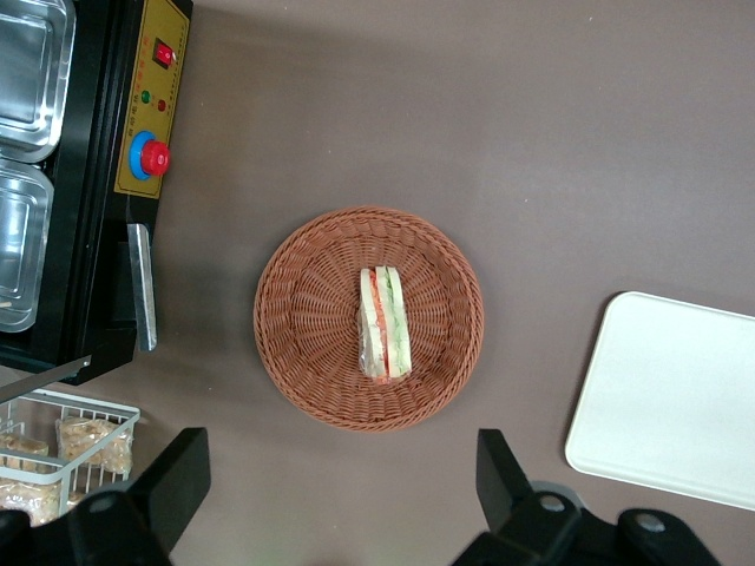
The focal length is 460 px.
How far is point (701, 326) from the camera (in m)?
0.61
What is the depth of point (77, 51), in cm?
46.9
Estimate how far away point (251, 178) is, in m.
0.62
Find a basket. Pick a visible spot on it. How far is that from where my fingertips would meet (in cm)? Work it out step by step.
Where the fingertips would meet: pixel (346, 435), depth: about 16.3 cm
Basket: pixel (295, 342), depth: about 63.2 cm
Forward = object depth - fingertip depth = 63.2 - 16.3 = 46.9 cm
Right of the fingertips: about -10.5 cm
Down from the fingertips: about 2.1 cm
Straight-line distance = sqrt(forward^2 + right^2 + down^2) = sqrt(46.9^2 + (-10.5)^2 + 2.1^2) = 48.1 cm
